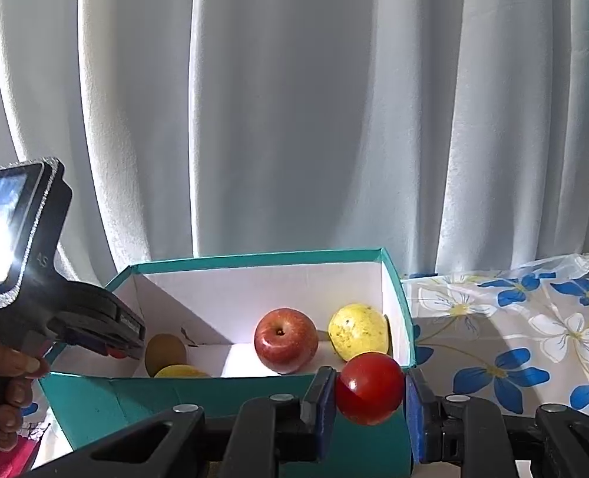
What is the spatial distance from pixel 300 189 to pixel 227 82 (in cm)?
17.0

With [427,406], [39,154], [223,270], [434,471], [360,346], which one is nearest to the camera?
[427,406]

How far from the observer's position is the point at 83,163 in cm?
59.2

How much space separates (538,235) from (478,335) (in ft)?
0.737

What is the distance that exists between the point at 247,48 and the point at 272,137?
119mm

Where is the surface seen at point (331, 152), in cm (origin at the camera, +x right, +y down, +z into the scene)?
(4.7, -11.3, 56.6)

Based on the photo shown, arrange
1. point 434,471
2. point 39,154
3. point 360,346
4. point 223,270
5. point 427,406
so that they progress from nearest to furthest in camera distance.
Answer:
point 427,406, point 434,471, point 360,346, point 223,270, point 39,154

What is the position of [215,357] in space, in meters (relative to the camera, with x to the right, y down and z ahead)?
(-0.091, 0.130, 0.475)

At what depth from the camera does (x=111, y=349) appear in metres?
0.294

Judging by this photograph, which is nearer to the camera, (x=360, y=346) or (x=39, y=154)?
(x=360, y=346)

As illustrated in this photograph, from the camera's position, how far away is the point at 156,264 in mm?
470

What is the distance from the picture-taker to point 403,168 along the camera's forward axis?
565 millimetres

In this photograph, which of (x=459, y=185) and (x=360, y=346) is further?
(x=459, y=185)

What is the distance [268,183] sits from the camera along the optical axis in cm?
57.3

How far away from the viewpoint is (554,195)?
552 mm

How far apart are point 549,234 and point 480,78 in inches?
10.19

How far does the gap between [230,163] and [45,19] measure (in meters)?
0.353

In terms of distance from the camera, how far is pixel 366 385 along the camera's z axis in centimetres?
12.8

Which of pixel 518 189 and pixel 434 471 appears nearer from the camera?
pixel 434 471

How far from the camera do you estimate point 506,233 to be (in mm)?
581

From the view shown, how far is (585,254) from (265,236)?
1.608ft

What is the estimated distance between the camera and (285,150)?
0.559 meters

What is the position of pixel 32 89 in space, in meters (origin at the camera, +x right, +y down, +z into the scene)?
(-0.376, -0.212, 0.514)
